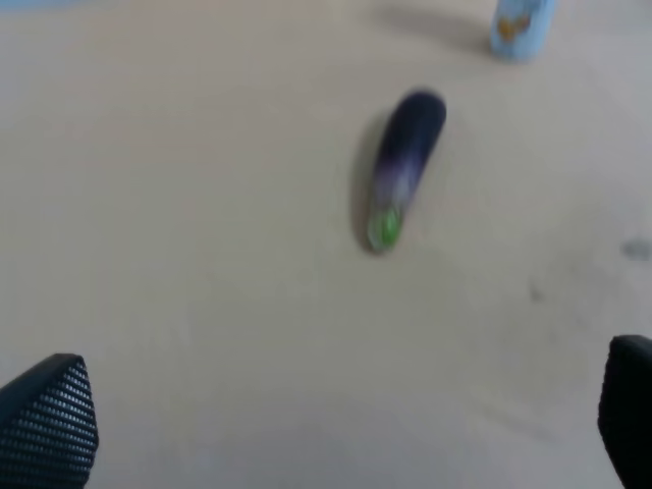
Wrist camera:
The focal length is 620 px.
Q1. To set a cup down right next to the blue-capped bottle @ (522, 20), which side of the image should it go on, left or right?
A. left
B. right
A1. B

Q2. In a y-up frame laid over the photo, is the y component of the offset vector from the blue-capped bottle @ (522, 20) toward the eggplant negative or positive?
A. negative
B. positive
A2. A

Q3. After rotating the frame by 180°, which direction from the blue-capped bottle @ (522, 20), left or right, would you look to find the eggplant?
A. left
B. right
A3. B

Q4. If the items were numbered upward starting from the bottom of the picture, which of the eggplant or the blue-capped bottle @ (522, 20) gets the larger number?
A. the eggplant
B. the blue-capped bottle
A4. B

